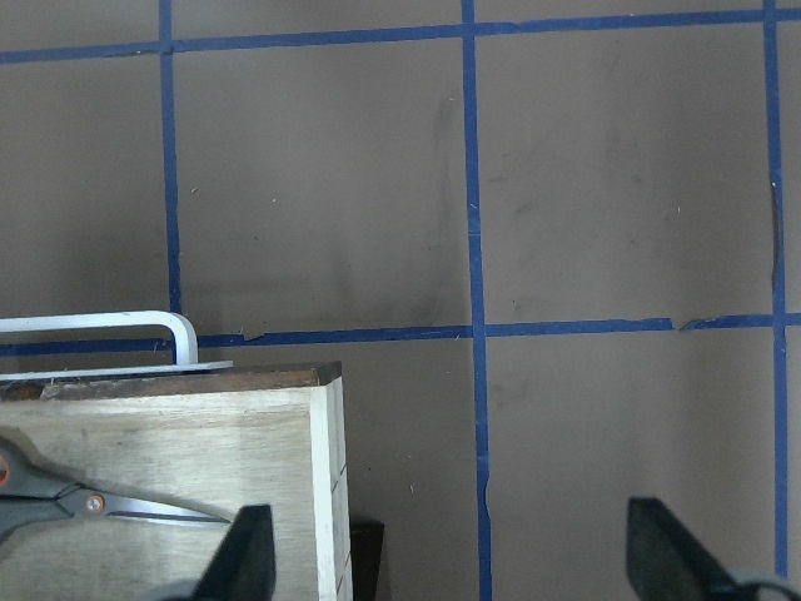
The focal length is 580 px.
Prompt: What's the left-right separation from the fingertips to the scissors? Report lengths in cm.
Response: Left 23.3 centimeters.

Prompt: What's the along-axis gap between the gripper tips and the scissors? Report lengths in cm.
Response: About 17.4 centimeters.

